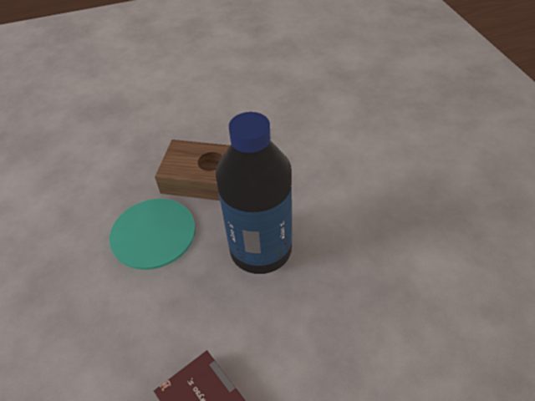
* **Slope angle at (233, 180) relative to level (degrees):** 60°
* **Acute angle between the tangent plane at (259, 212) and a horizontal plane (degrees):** 89°
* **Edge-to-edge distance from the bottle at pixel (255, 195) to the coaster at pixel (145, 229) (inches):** 1.5 inches
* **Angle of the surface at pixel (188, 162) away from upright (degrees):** 90°
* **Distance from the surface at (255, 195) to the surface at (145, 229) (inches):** 6.6 inches
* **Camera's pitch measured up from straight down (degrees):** 40°
